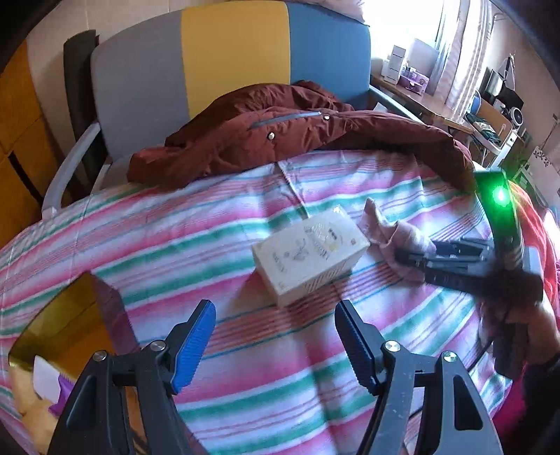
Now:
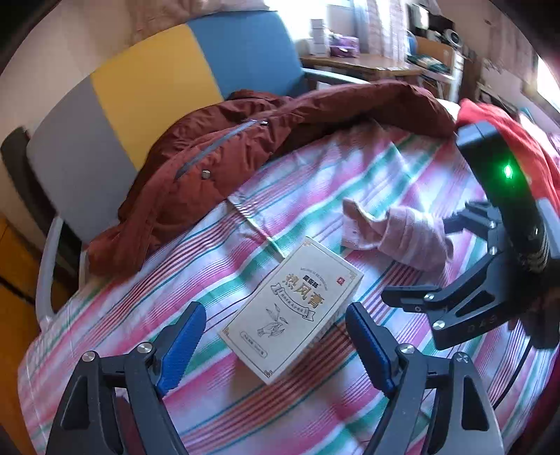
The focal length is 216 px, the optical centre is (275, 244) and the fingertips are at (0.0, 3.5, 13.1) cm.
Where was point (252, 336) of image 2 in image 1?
[279, 255]
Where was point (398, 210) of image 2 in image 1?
[405, 224]
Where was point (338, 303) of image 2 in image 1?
[346, 255]
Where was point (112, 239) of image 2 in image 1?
[170, 154]
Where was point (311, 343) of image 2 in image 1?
[318, 278]
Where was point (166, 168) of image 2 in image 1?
[244, 117]
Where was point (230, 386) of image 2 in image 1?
[232, 303]
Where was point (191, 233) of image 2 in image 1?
[239, 176]
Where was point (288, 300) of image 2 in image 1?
[313, 240]
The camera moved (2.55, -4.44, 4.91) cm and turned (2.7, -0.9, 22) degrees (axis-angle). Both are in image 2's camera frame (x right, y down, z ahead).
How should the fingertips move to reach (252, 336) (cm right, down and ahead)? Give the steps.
Match in image 1: (279, 255)
Lens distortion: too large to triangulate
Estimated depth ≈ 13.0 cm
Right of the camera ≈ -1.5 cm
Down from the camera ≈ 5.9 cm
Offset = (right, down, depth) - fingertips = (-1.5, 5.9, 13.0) - (0.0, 3.5, 13.1) = (-1.5, 2.4, -0.1) cm
Between the fingers? no
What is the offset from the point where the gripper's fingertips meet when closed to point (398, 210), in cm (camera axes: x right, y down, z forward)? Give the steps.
Match in image 1: (405, 224)
Lens distortion: too large to triangulate
Estimated depth ≈ 17.7 cm
Right of the camera ≈ 11.6 cm
Down from the camera ≈ -3.3 cm
Offset = (right, down, depth) - fingertips = (11.6, -3.3, 17.7) - (0.0, 3.5, 13.1) = (11.6, -6.8, 4.6) cm
Between the fingers? no
